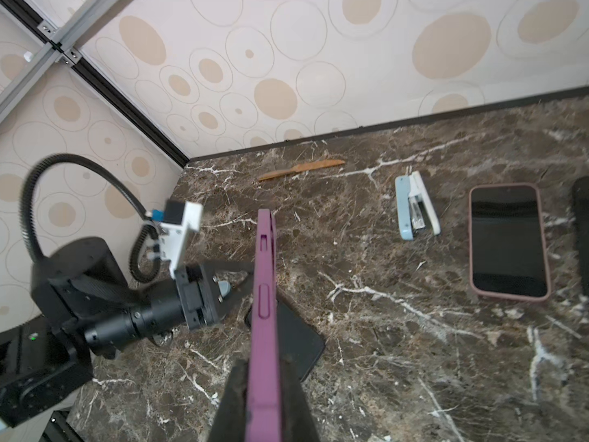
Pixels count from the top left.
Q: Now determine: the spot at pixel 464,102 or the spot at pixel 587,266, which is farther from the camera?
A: the spot at pixel 464,102
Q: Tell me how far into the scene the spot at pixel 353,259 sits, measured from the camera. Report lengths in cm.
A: about 47 cm
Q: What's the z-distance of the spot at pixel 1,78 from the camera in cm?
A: about 52 cm
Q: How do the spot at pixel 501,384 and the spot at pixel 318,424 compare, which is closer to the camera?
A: the spot at pixel 501,384
